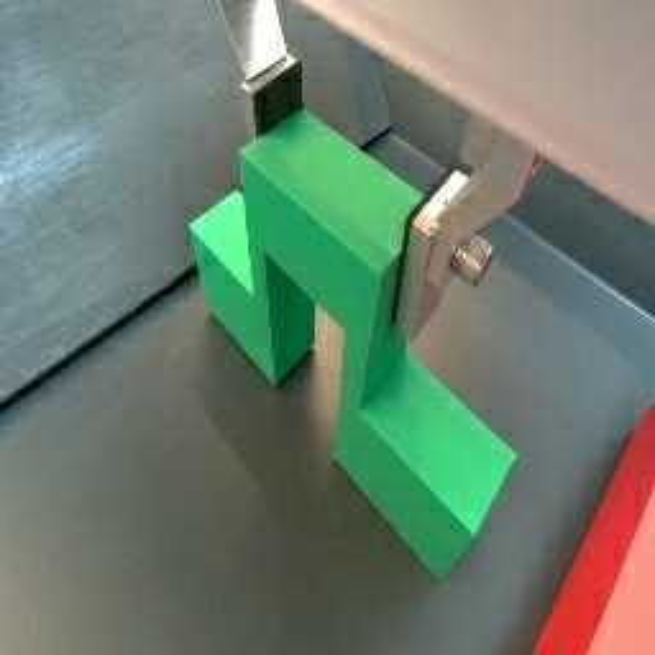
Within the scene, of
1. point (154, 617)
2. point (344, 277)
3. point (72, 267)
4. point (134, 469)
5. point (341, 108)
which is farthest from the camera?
point (341, 108)

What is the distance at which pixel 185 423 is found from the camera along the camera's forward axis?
198mm

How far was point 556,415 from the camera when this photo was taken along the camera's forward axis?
20.2 cm

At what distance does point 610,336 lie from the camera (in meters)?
0.227

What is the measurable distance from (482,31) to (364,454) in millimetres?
127

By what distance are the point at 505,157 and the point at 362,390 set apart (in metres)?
0.078

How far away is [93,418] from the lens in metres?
0.198

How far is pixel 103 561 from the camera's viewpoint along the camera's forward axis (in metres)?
0.166

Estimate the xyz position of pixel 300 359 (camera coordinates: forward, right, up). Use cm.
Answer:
(21.7, -1.1, -1.3)

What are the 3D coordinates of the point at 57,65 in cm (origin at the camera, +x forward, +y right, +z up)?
(21.4, -14.2, 10.6)

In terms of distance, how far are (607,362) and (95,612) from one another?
0.868ft

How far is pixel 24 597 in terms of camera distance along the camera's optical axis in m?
0.159

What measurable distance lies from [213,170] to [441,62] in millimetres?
202

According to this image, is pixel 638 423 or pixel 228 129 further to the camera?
pixel 228 129

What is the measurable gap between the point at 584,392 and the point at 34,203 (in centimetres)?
29.7

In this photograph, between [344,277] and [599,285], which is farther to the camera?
[599,285]

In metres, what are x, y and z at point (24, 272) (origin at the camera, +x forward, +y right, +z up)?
(0.202, -0.151, 0.021)

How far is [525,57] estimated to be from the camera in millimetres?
63

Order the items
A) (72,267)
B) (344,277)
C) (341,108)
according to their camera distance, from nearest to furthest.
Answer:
(344,277), (72,267), (341,108)

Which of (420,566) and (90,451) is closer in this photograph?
(420,566)

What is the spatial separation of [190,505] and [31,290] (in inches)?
4.69

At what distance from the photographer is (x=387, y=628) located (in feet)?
0.509

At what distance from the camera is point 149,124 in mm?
234
